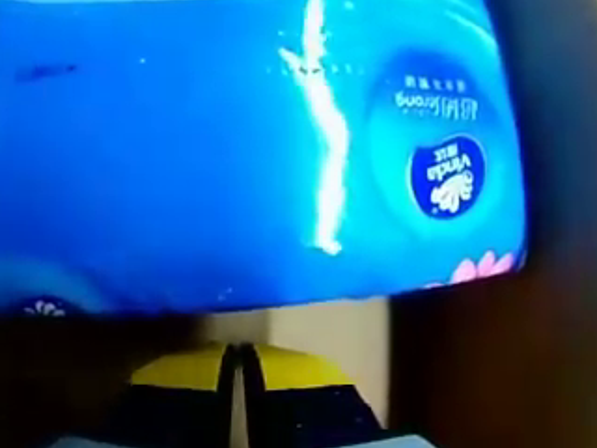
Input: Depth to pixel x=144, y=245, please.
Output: I'd estimate 67 millimeters.
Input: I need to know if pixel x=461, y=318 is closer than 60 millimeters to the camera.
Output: no
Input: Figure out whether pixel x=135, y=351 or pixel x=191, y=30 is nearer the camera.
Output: I'd say pixel x=191, y=30.
